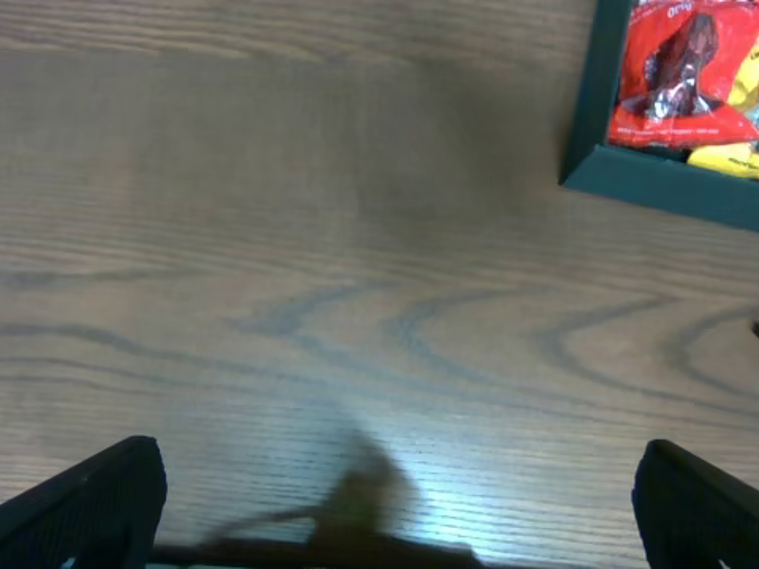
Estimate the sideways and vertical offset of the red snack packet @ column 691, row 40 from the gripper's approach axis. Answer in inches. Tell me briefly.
The gripper should go 8.0 inches right and 2.7 inches up.

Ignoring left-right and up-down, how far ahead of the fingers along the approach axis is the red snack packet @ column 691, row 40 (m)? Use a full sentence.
Only counting the approach direction, the red snack packet @ column 691, row 40 is forward of the fingertip plane by 0.314 metres.

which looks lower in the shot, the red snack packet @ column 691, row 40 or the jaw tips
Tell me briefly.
The jaw tips are lower in the shot.

